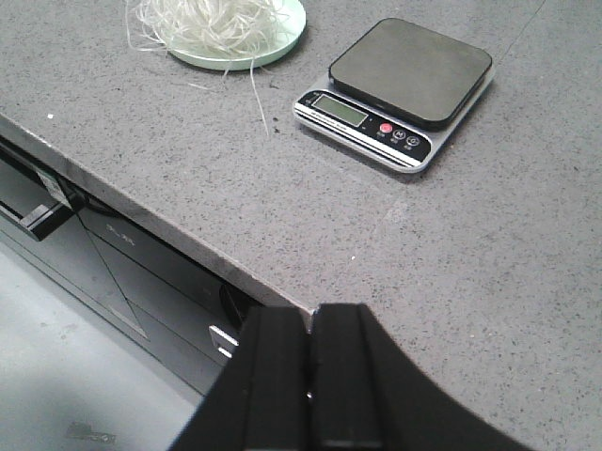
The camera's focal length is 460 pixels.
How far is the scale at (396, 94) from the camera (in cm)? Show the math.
Real size ≈ 14.3 cm
Opposite edges: (346, 51), (451, 131)
Apparent size = √((451 − 346)² + (131 − 51)²) = 132 px
Depth = focal length × real size / apparent size = 460 × 14.3 / 132 = 49.8 cm
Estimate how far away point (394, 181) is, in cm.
43.5
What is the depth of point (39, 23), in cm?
57.5
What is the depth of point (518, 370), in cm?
33.0
